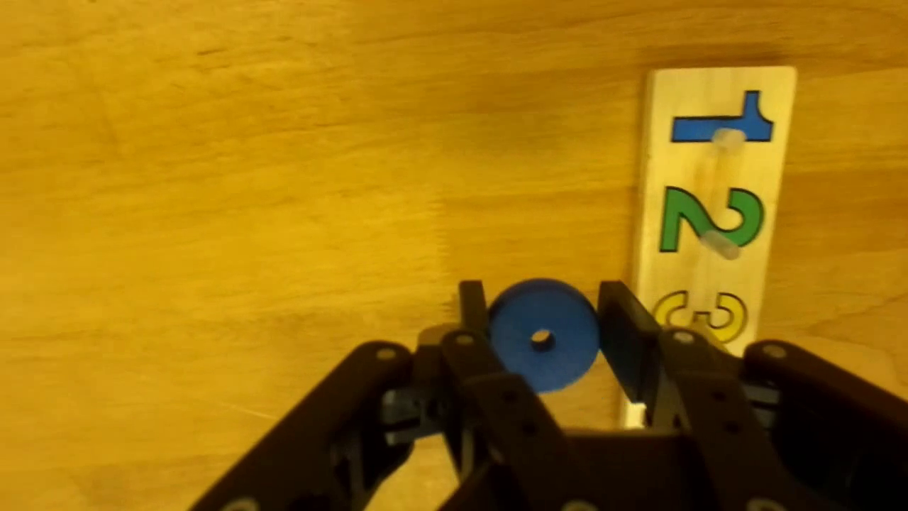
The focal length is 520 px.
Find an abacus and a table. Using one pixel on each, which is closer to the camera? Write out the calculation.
Abacus: at (681, 163), depth ≈ 20.9 cm
Table: at (212, 212), depth ≈ 23.3 cm
Depths: 20.9 < 23.3
Closer: abacus
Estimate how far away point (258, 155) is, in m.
0.224
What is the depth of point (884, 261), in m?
0.227
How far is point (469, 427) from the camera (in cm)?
10.2
